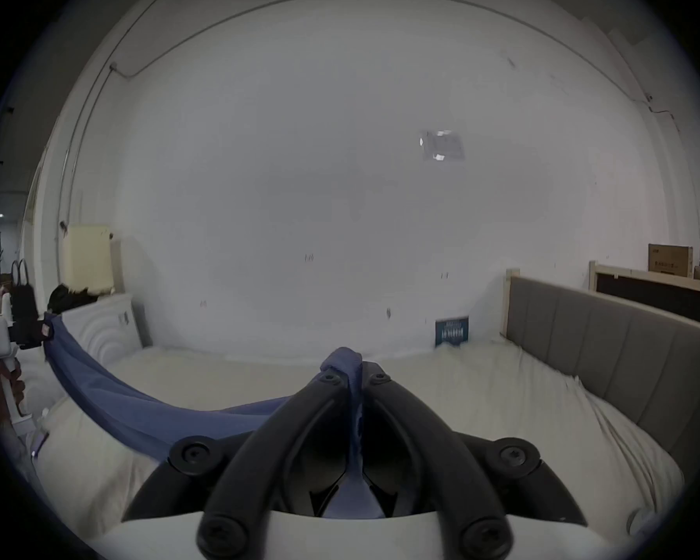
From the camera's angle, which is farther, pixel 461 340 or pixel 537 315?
pixel 461 340

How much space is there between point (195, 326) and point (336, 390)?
4.822ft

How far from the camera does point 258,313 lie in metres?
1.085

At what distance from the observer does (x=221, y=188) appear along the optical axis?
3.359ft

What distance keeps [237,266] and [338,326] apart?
2.004 ft

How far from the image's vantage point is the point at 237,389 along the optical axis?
0.676 meters

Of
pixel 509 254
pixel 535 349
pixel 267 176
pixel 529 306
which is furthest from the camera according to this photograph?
pixel 267 176

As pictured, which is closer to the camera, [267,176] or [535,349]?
[535,349]

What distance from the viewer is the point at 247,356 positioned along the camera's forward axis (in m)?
0.950

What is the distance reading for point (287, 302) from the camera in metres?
1.055

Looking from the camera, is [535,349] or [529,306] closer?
[535,349]

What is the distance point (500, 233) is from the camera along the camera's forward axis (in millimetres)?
883

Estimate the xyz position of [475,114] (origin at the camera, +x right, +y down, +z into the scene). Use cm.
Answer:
(64.1, -84.9, 80.8)

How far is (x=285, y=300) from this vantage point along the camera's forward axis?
105.5 centimetres

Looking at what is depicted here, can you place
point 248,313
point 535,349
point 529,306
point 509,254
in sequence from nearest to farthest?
point 535,349
point 529,306
point 509,254
point 248,313

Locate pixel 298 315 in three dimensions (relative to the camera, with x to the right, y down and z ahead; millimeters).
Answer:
(-250, 174, 1057)

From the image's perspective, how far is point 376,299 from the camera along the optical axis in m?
1.001

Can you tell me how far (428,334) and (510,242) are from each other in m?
0.608

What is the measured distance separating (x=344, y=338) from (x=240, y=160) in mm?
1080

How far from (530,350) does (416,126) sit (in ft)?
3.793

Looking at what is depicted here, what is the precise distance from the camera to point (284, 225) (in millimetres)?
1007

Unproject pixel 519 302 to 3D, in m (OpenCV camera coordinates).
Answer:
(0.793, 0.112, 0.840)

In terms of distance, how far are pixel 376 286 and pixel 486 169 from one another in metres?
0.793
